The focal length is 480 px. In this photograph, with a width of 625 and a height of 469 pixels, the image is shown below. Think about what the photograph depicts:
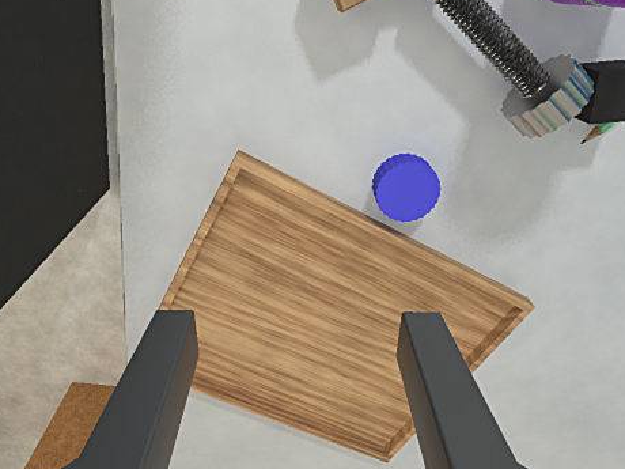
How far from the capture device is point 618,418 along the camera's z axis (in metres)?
0.47

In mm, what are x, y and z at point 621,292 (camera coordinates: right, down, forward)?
(254, 48, 402)

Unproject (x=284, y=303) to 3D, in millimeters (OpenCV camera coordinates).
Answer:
(-23, 57, 391)

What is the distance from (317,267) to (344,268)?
0.02 meters

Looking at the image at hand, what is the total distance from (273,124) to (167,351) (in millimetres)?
253

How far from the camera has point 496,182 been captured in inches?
13.88

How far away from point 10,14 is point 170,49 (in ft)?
1.71

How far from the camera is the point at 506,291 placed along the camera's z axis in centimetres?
38.3

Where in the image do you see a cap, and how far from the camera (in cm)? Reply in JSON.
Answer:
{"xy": [405, 188], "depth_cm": 33.1}

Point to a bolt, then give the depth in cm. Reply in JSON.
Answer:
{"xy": [534, 84], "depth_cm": 29.0}

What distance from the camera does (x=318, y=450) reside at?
478 mm

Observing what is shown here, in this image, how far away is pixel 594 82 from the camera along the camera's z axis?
0.967 ft

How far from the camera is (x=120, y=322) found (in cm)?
134.3

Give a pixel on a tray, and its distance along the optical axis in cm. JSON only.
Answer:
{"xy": [321, 309], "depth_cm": 39.5}

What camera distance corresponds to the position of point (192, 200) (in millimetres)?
349

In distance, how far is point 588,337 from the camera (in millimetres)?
423
